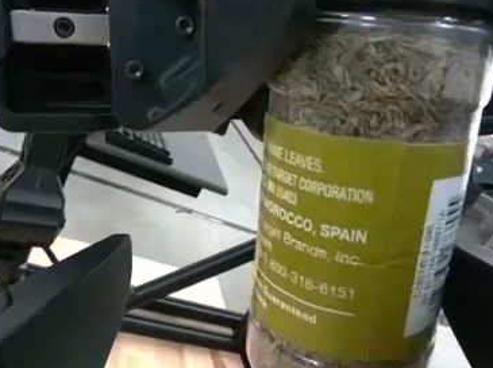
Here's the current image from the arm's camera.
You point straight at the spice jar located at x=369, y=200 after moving 1.2 cm right and 2.5 cm up.
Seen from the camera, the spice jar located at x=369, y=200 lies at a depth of 7.6 cm.
